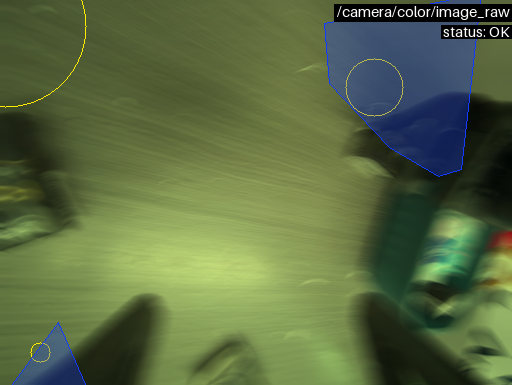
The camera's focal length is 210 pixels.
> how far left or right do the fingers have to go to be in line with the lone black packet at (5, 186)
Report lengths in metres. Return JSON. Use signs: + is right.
{"right_m": -0.127}
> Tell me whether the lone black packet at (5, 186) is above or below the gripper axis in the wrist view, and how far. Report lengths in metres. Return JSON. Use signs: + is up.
{"up_m": 0.038}
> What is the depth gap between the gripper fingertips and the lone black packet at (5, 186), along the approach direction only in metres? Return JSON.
{"answer_m": 0.035}
